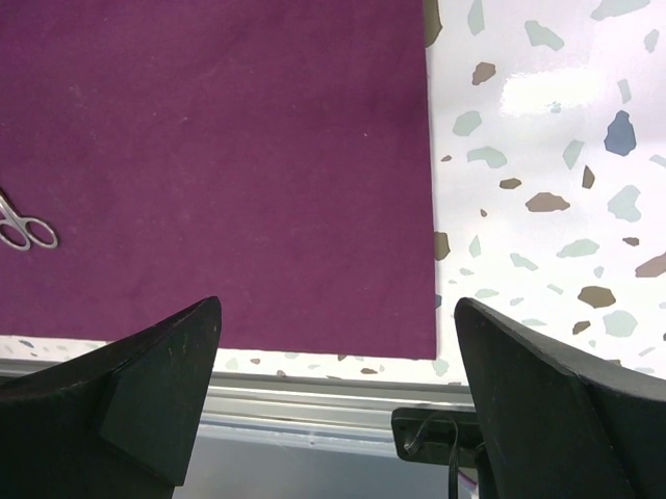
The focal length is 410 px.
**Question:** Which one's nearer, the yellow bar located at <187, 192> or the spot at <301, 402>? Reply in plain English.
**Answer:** I don't see the yellow bar anywhere in the frame.

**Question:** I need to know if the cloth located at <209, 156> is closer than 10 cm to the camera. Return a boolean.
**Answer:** False

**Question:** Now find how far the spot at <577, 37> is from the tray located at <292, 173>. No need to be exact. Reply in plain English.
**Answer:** I'd need a view that shows the tray, and this one doesn't.

